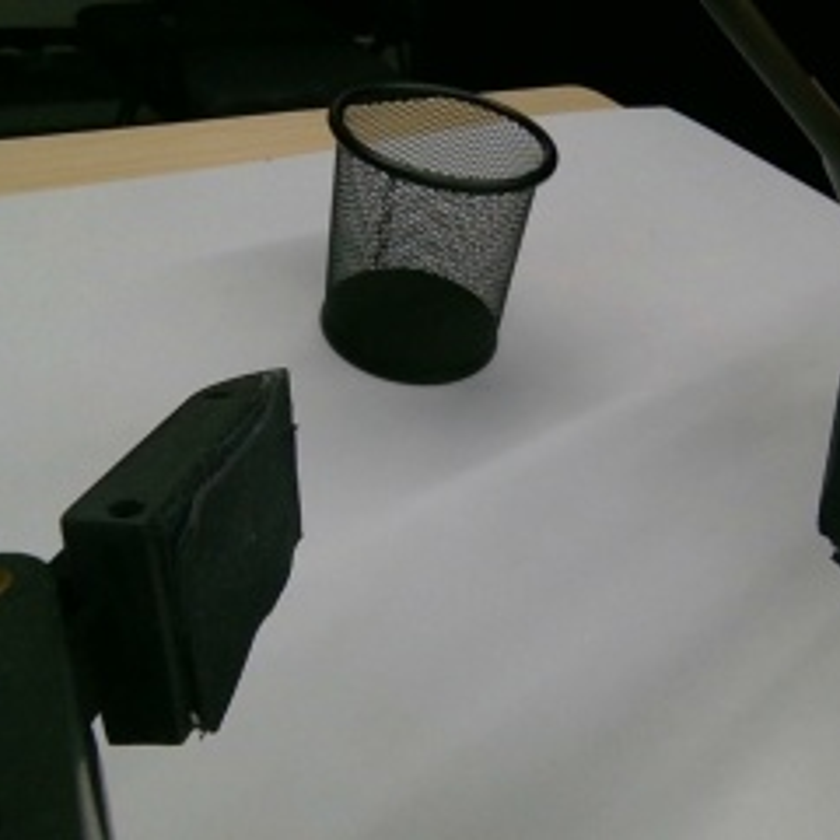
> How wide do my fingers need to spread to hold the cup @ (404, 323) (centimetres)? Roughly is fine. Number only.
8
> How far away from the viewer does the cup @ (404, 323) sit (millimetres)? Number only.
313
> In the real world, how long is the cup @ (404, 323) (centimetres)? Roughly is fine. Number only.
13
